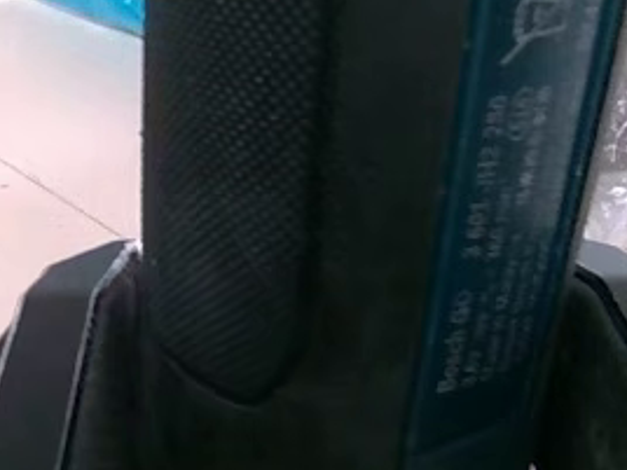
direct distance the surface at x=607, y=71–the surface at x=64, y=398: 44 mm
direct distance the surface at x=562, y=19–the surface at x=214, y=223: 27 mm
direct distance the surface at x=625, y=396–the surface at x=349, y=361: 21 mm
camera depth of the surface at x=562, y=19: 60 mm
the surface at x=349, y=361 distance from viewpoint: 66 mm
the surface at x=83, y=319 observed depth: 73 mm
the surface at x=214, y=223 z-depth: 66 mm
